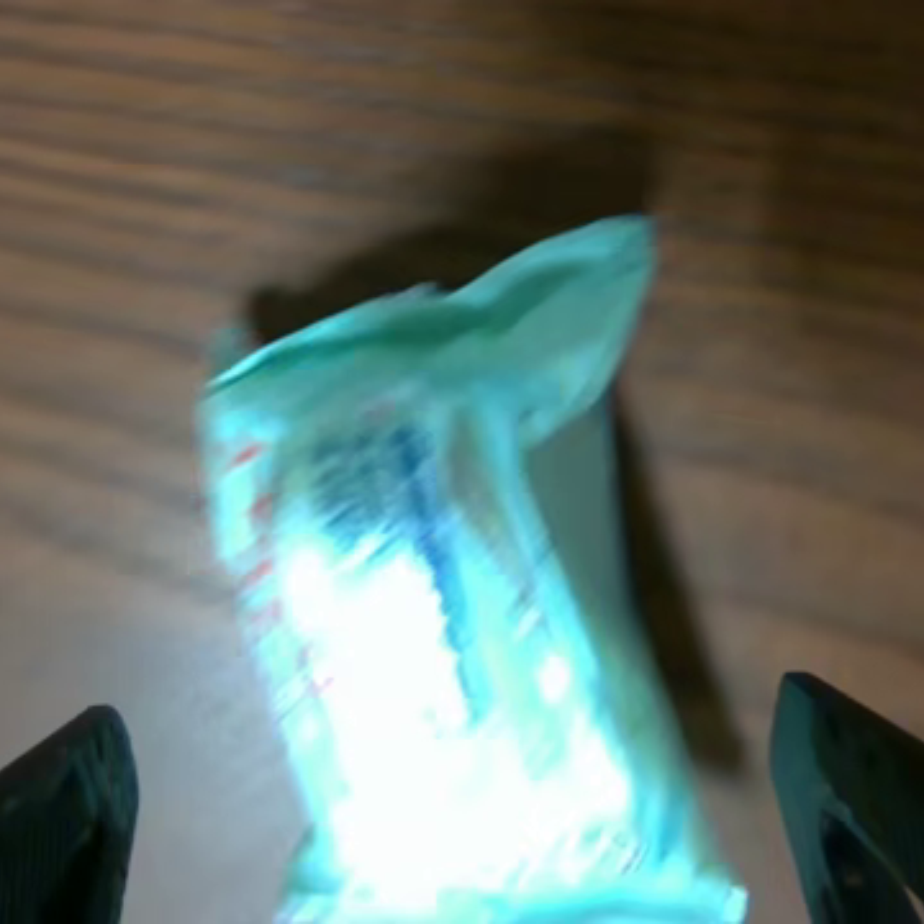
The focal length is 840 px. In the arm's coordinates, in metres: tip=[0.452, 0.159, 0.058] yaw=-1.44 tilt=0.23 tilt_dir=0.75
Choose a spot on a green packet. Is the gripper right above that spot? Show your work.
Green packet: at (411, 440)
Going straight down, the gripper lands at: (445, 690)
Offset right in the image ≈ -0.005 m
Offset up in the image ≈ 0.033 m
Image right, in the arm's axes = (cos(yaw), sin(yaw)) = (cos(-1.44), sin(-1.44)) = (0.130, -0.991)
Image up, in the arm's axes = (-sin(yaw), cos(yaw)) = (0.991, 0.130)
Move = offset right · image right + offset up · image up = -0.005 · (0.130, -0.991) + 0.033 · (0.991, 0.130) = (0.032, 0.009) m
Target = tip + move = (0.452, 0.159) + (0.032, 0.009) = (0.484, 0.168) m
Distance to move = √(0.032² + 0.009²) = 0.033 m
Lined up (within 0.02 m)? 0.033 ≥ 0.02, so no
